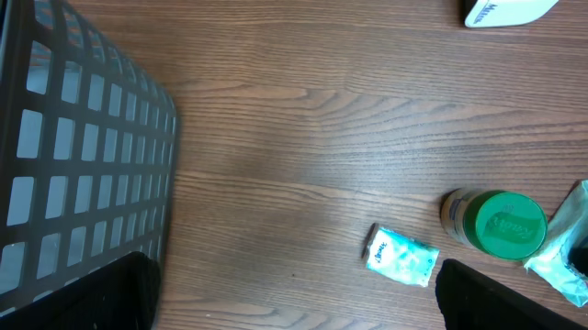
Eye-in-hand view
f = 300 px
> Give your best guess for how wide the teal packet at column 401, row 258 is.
0.050 meters
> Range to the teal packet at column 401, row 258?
0.343 meters
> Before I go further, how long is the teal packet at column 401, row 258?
0.077 meters
